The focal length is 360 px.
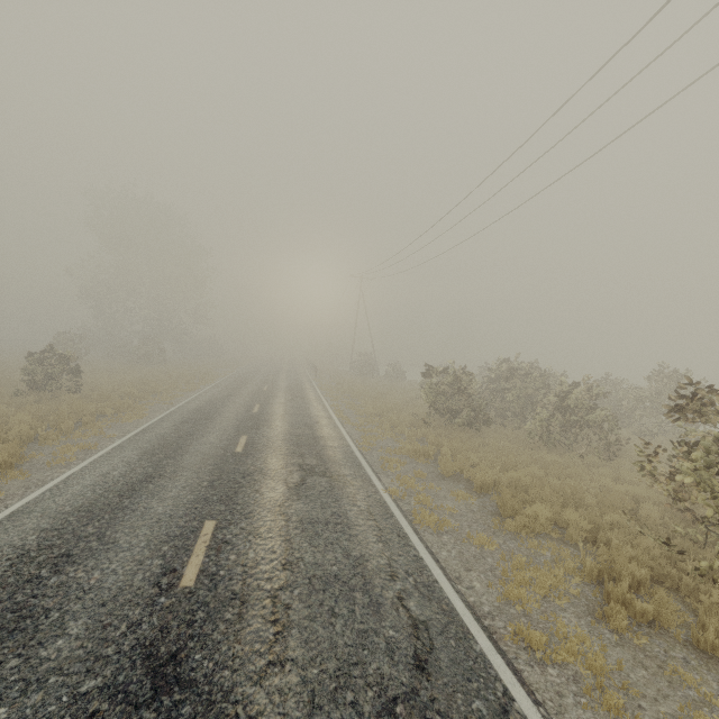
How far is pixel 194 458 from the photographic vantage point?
31.6 ft

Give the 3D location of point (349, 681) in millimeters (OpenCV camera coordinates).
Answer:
(-96, 3239, 3617)

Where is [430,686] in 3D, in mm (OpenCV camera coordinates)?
(726, 3331, 3656)

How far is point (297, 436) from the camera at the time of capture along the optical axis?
41.7 feet

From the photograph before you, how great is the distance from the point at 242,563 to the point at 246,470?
12.8ft

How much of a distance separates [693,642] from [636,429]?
16.2 meters

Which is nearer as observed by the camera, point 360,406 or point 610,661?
point 610,661

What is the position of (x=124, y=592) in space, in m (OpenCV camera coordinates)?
(-2.99, 2.96, 4.57)

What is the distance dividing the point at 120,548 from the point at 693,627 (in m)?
8.17

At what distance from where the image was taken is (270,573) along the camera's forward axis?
515cm

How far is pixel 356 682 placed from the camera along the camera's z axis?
3.61 metres

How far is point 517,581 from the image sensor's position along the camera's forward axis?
229 inches

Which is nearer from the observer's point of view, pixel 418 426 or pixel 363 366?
pixel 418 426

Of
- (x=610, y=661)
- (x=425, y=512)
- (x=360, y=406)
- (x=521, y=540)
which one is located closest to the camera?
(x=610, y=661)

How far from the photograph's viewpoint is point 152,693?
3.31 metres

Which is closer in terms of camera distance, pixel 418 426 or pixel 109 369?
pixel 418 426

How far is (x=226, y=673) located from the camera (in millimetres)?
3572

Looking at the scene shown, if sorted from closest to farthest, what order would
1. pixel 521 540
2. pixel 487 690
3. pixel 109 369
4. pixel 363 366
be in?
pixel 487 690 < pixel 521 540 < pixel 109 369 < pixel 363 366

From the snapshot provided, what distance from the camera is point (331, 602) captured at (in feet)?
15.4

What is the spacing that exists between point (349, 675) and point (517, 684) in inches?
70.6

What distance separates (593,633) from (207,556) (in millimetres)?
5520

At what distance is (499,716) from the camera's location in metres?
3.45
